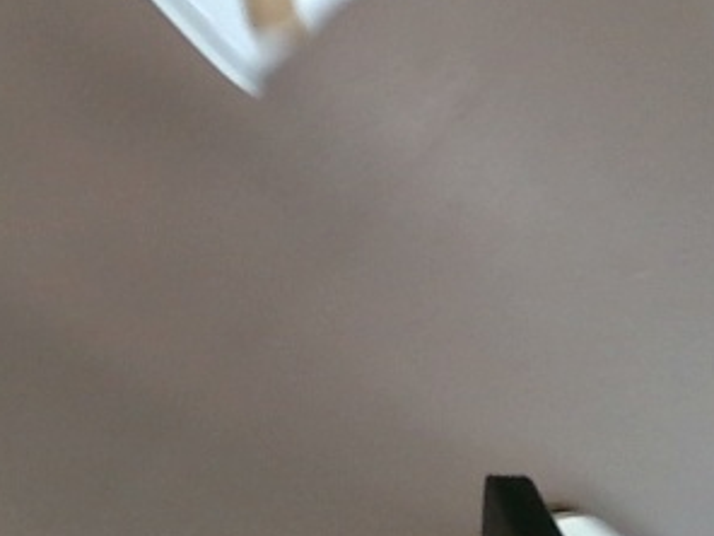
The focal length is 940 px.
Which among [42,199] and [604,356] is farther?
[604,356]

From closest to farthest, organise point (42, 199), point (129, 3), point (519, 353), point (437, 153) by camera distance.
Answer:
point (129, 3), point (42, 199), point (437, 153), point (519, 353)

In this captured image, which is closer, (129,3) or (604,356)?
(129,3)

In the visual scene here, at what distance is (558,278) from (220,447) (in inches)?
10.07

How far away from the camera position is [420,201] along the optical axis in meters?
0.594

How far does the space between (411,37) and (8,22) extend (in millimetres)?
227

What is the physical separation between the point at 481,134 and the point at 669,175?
153 millimetres

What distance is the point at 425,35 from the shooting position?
0.543 metres

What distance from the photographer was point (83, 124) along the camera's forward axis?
0.493 metres

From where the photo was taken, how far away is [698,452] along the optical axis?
794mm

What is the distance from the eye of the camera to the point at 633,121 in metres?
0.625

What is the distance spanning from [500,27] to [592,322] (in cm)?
23.8

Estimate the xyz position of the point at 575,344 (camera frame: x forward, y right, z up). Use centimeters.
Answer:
(69.4, 15.4, -5.2)

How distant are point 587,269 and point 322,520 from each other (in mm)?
257

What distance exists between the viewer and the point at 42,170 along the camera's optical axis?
0.497 m

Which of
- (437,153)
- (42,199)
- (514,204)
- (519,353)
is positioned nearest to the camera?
(42,199)

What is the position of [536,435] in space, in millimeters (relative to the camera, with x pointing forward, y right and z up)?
(722, 131, -122)

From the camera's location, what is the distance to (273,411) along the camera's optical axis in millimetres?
626

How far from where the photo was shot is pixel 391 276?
0.611m

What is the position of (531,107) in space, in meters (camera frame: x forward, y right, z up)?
(0.591, 0.109, 0.101)

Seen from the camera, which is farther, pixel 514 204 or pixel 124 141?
pixel 514 204

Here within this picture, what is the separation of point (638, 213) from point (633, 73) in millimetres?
103

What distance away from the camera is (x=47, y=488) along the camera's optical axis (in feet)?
1.937
